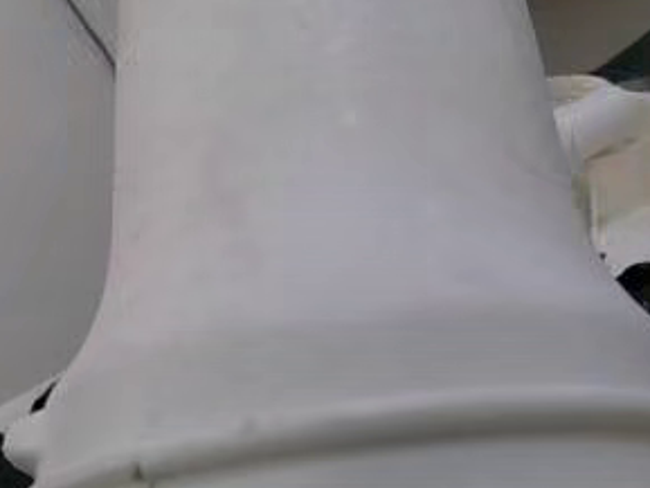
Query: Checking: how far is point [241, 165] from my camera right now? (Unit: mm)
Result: 64 millimetres.
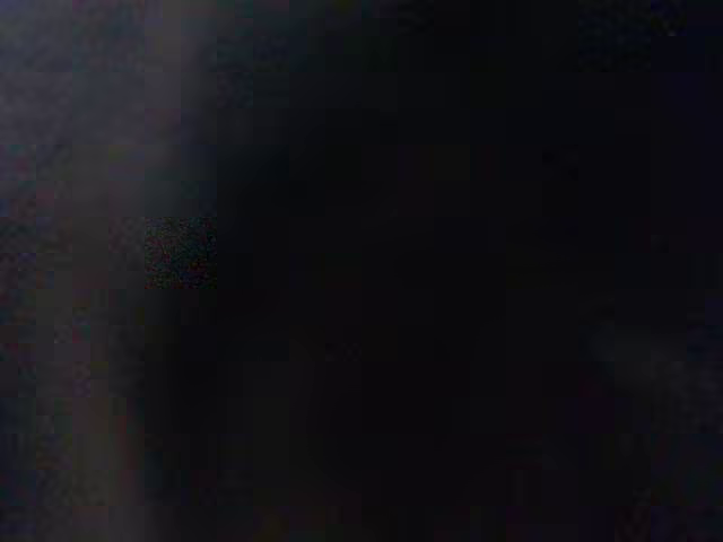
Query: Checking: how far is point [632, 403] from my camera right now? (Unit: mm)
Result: 79 millimetres.
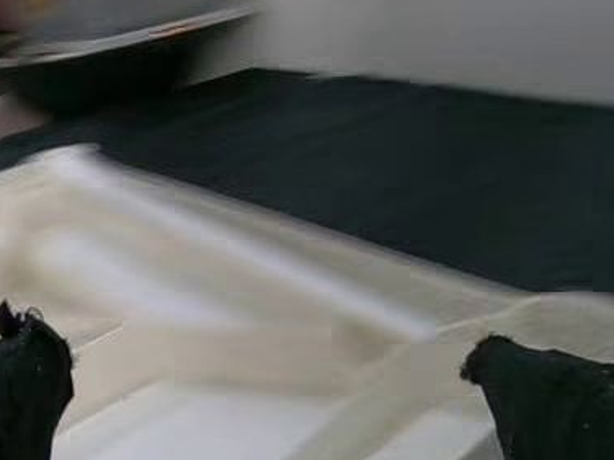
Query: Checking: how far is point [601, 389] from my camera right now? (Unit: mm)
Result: 81 millimetres.
